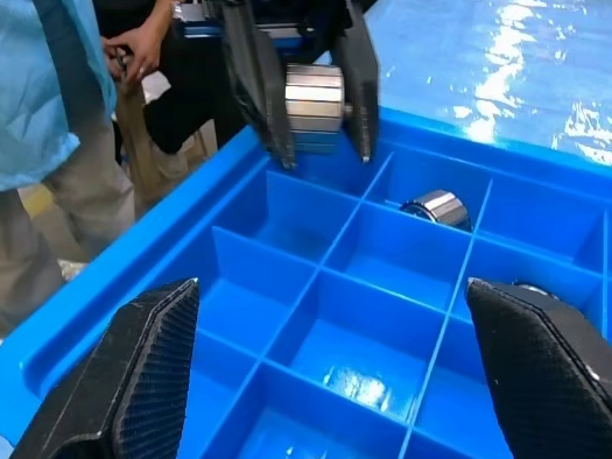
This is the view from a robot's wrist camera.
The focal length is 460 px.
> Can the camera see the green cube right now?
Nope.
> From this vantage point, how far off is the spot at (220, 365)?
Approx. 0.170m.
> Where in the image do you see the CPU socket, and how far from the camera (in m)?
No CPU socket visible.
